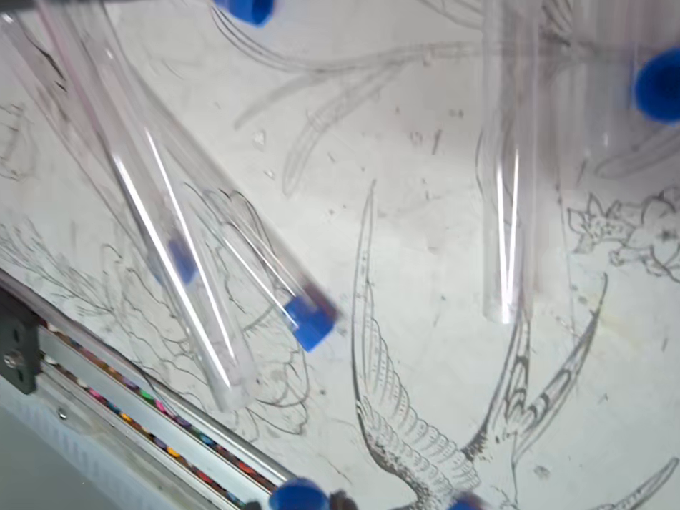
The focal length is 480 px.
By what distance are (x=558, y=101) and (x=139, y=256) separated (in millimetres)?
203

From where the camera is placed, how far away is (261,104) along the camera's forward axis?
18.8 cm

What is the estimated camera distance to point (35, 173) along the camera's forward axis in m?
0.266

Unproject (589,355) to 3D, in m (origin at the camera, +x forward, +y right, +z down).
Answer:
(0.167, 0.081, 0.031)

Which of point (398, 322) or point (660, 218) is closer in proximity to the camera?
point (660, 218)

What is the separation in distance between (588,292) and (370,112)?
8.9 centimetres

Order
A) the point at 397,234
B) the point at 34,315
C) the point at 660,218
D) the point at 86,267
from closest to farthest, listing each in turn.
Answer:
the point at 660,218 → the point at 397,234 → the point at 86,267 → the point at 34,315

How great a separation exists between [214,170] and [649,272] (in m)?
0.162

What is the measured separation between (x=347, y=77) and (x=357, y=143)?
0.070 feet

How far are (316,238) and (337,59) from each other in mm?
65

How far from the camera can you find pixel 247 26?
18.0cm

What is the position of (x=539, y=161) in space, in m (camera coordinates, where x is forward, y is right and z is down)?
(0.153, 0.060, -0.027)

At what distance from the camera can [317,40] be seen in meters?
0.170

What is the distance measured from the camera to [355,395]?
8.52 inches

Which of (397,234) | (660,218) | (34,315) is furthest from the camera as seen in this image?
(34,315)

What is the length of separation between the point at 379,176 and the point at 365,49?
0.133 ft

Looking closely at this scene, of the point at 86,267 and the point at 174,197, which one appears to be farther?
the point at 86,267

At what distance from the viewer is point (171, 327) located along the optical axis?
258 millimetres

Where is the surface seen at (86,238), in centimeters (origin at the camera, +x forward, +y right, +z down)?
(26.4, -14.6, -0.9)

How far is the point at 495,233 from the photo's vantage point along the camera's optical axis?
166 millimetres

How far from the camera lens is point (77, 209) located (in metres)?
0.259

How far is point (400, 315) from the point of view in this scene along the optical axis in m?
0.193

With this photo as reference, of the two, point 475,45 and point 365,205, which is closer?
point 475,45
